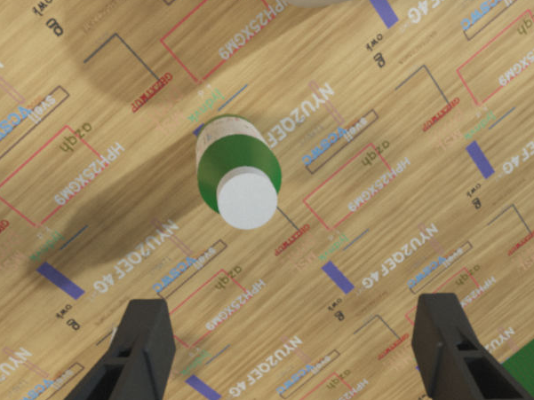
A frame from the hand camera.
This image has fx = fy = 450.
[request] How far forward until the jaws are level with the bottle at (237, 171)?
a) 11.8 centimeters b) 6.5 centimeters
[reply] a) 11.8 centimeters
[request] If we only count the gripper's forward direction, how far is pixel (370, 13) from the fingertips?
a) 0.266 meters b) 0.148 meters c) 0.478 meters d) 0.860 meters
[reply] a) 0.266 meters
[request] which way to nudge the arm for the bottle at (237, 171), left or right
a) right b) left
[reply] b) left
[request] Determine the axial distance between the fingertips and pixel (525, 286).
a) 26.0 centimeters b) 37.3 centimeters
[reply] a) 26.0 centimeters
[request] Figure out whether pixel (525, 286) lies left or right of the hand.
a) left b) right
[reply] b) right
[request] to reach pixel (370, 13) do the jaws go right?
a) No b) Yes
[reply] b) Yes
